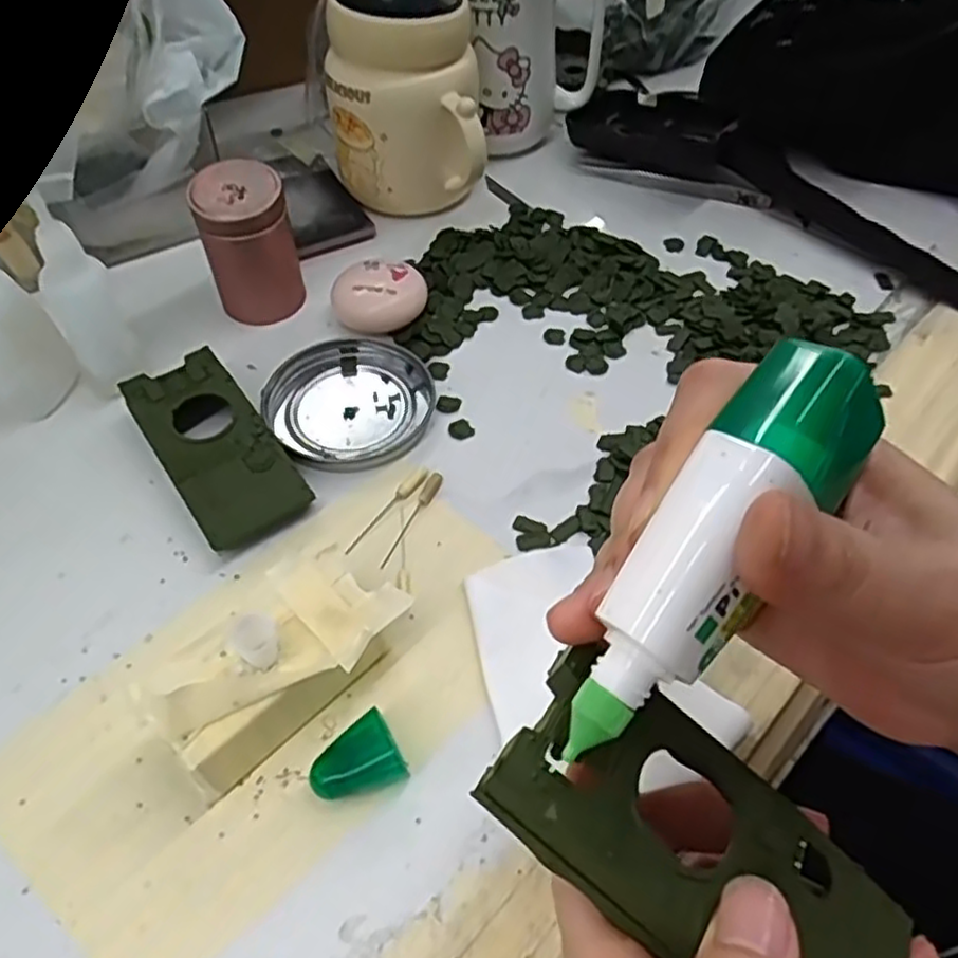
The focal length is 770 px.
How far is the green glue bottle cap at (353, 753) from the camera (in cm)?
25.5
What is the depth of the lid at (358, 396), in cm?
36.8
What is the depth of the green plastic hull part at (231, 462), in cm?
34.1
